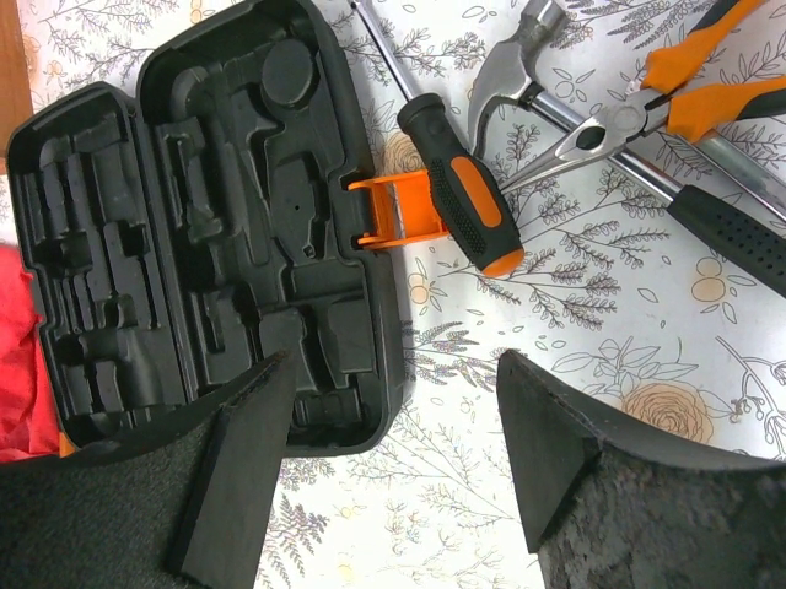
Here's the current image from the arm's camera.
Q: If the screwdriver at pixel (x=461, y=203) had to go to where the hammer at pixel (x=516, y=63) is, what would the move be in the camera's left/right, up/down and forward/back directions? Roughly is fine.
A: 25 millimetres right, then 64 millimetres up, then 2 millimetres back
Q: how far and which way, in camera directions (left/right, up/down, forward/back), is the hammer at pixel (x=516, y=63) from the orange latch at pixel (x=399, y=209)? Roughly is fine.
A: 53 millimetres right, then 58 millimetres up, then 48 millimetres back
